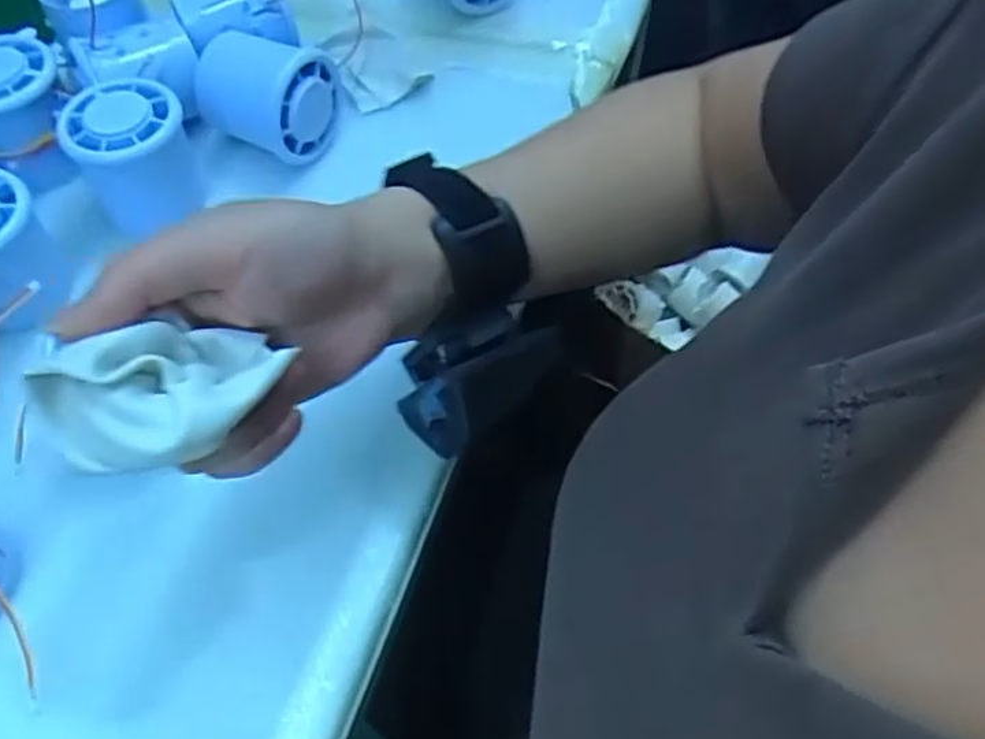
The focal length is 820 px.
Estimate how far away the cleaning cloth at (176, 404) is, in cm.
21.9
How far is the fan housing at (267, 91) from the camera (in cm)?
42.8
